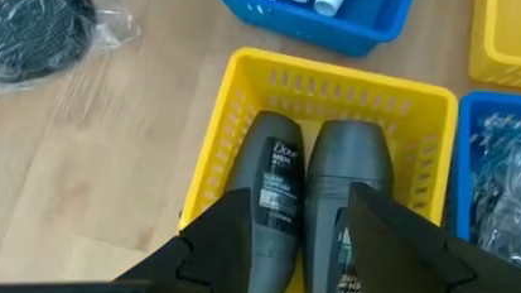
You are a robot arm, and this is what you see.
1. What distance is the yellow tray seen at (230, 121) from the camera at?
It's roughly 214 millimetres from the lens.
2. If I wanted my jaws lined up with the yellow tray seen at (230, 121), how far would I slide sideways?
Roughly 26 millimetres to the left for the yellow tray seen at (230, 121).
